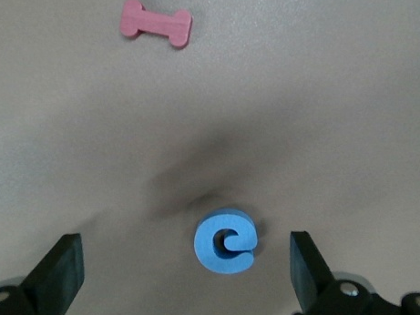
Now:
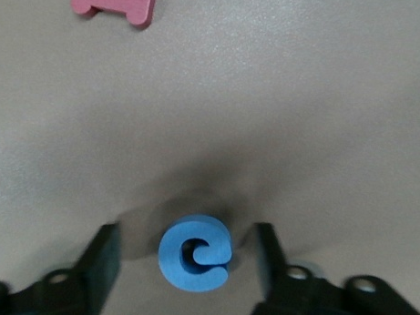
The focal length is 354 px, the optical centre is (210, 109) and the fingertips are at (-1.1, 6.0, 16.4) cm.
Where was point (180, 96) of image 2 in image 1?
[208, 102]
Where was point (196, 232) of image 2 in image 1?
[227, 224]
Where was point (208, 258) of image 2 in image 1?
[237, 245]
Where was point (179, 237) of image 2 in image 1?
[213, 227]
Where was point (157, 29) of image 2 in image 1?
[193, 48]
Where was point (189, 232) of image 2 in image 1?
[221, 223]
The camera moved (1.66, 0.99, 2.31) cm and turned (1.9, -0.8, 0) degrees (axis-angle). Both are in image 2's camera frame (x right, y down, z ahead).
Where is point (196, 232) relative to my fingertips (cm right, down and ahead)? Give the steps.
In image 1: (227, 224)
Lens distortion: small
With the camera's turn undone = (227, 224) rotated by (-1.9, 0.8, 0) degrees = (232, 237)
Disparity in x = 232 - 196 = 36 px
Pixels from centre = 232 - 210 = 22 px
Depth = (focal length · move right - pixels from centre · move ahead) / disparity = (354 · 1.66 - 22 · 2.31) / 36 = (587.64 - 50.82) / 36 = 536.82 / 36 = 14.9 cm
Right of the camera = (x - centre x) · depth / focal length = (196 - 210) · 14.9 / 354 = -0.6 cm
Down from the camera = (y - centre y) · depth / focal length = (232 - 109) · 14.9 / 354 = 5.2 cm
From the fingertips = (right, down, depth) - fingertips = (-0.6, 5.2, 14.9) - (-1.1, 6.0, 16.4) = (0.5, -0.8, -1.5) cm
Is that point where the fingertips would close? yes
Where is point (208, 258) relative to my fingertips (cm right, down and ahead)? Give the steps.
In image 1: (237, 245)
Lens distortion: small
With the camera's turn undone = (237, 245) rotated by (-1.9, 0.8, 0) degrees = (242, 259)
Disparity in x = 242 - 208 = 34 px
Pixels from centre = 242 - 210 = 32 px
Depth = (focal length · move right - pixels from centre · move ahead) / disparity = (354 · 1.66 - 32 · 2.31) / 34 = (587.64 - 73.92) / 34 = 513.72 / 34 = 15.1 cm
Right of the camera = (x - centre x) · depth / focal length = (208 - 210) · 15.1 / 354 = -0.1 cm
Down from the camera = (y - centre y) · depth / focal length = (258 - 109) · 15.1 / 354 = 6.4 cm
From the fingertips = (right, down, depth) - fingertips = (-0.1, 6.4, 15.1) - (-1.1, 6.0, 16.4) = (1.0, 0.4, -1.3) cm
Is that point where the fingertips would close? yes
